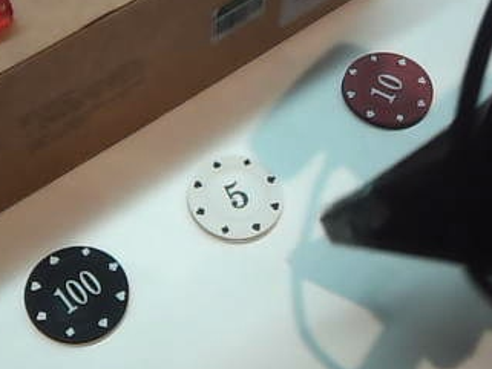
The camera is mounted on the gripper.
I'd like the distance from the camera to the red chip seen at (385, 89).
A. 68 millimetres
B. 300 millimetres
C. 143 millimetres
B.
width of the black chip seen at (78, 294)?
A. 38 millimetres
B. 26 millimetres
A.
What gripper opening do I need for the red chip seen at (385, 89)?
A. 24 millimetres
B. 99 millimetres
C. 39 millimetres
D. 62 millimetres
C.
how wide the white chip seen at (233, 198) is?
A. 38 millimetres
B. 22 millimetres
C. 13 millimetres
A.
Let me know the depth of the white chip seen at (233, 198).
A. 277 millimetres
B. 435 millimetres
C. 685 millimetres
A.
